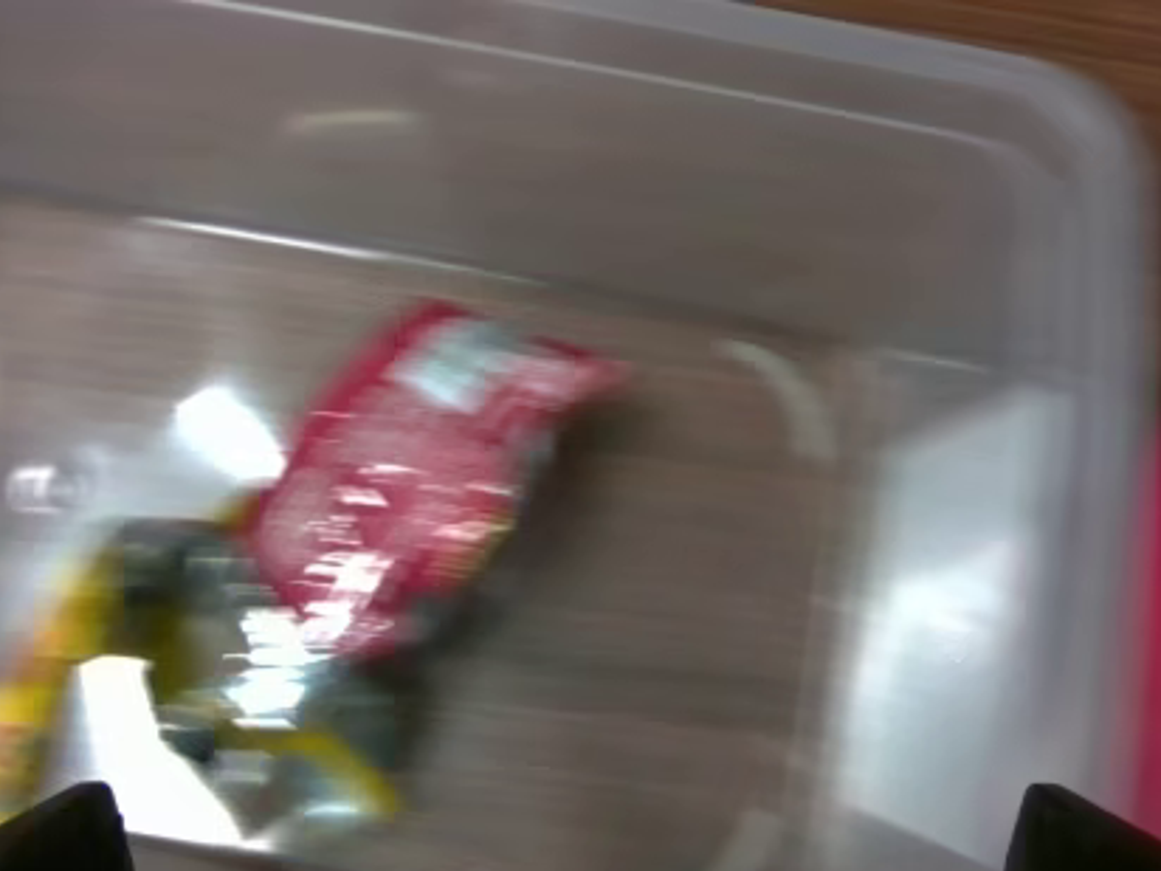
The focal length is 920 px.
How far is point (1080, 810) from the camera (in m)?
0.085
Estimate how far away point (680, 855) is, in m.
0.221
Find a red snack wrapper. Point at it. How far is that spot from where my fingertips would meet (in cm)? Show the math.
Where the fingertips would meet: at (567, 833), depth ~ 9.5 cm
Red snack wrapper: at (384, 517), depth ~ 20.6 cm
Ahead = object depth - fingertip depth = 20.6 - 9.5 = 11.1 cm
Right of the fingertips ~ -4.2 cm
Down from the fingertips ~ -3.2 cm
Straight-line distance = sqrt(ahead**2 + right**2 + down**2) = sqrt(11.1**2 + (-4.2)**2 + (-3.2)**2) = 12.3 cm
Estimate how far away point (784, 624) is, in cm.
23.1
